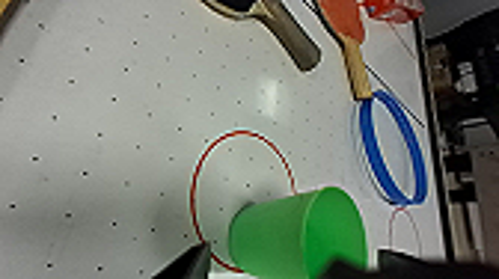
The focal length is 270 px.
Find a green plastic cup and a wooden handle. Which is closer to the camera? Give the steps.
Green plastic cup: pixel (298, 232), depth: about 15.8 cm
Wooden handle: pixel (354, 63), depth: about 41.6 cm
Comparison: 15.8 < 41.6
Closer: green plastic cup
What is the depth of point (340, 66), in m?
0.417
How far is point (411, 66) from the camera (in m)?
0.675
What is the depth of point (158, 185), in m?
0.192
